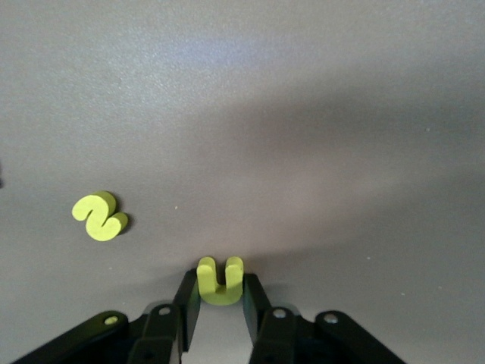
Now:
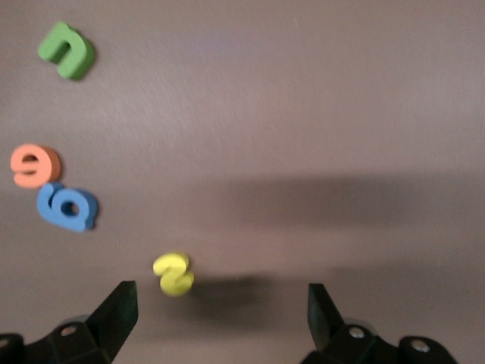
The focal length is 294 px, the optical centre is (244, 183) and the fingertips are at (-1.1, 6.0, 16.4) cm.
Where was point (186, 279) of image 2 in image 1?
[112, 220]
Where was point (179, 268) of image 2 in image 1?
[101, 209]
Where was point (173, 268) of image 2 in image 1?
[95, 209]
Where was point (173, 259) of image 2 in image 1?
[96, 201]
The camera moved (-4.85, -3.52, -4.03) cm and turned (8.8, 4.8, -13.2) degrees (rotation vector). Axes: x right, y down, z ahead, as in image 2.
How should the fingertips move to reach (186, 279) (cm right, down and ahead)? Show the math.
In image 1: (112, 220)
Lens distortion: small
Corrected for the turn = (112, 220) rotated by (-8.8, -4.8, 13.2) degrees = (67, 233)
Disparity in x = 67 - 186 = -119 px
Pixels from centre = 67 - 244 = -177 px
Depth = (focal length * move right - pixels from centre * move ahead) / disparity = (294 * (-4.85) - (-177) * (-4.03)) / (-119) = (-1425.9 - 713.31) / (-119) = -2139.21 / (-119) = 18.0 cm
Right of the camera = (x - centre x) * depth / focal length = (186 - 244) * 18.0 / 294 = -3.6 cm
Down from the camera = (y - centre y) * depth / focal length = (279 - 183) * 18.0 / 294 = 5.9 cm
Offset = (right, down, depth) - fingertips = (-3.6, 5.9, 18.0) - (-1.1, 6.0, 16.4) = (-2.5, -0.1, 1.6) cm
Would closing now pinch that exact spot? no
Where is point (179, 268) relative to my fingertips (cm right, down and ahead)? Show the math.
In image 1: (101, 209)
Lens distortion: small
Corrected for the turn = (101, 209) rotated by (-8.8, -4.8, 13.2) degrees = (59, 218)
Disparity in x = 59 - 179 = -120 px
Pixels from centre = 59 - 244 = -185 px
Depth = (focal length * move right - pixels from centre * move ahead) / disparity = (294 * (-4.85) - (-185) * (-4.03)) / (-120) = (-1425.9 - 745.55) / (-120) = -2171.45 / (-120) = 18.1 cm
Right of the camera = (x - centre x) * depth / focal length = (179 - 244) * 18.1 / 294 = -4.0 cm
Down from the camera = (y - centre y) * depth / focal length = (268 - 183) * 18.1 / 294 = 5.2 cm
Offset = (right, down, depth) - fingertips = (-4.0, 5.2, 18.1) - (-1.1, 6.0, 16.4) = (-2.9, -0.8, 1.7) cm
Would closing now pinch that exact spot? no
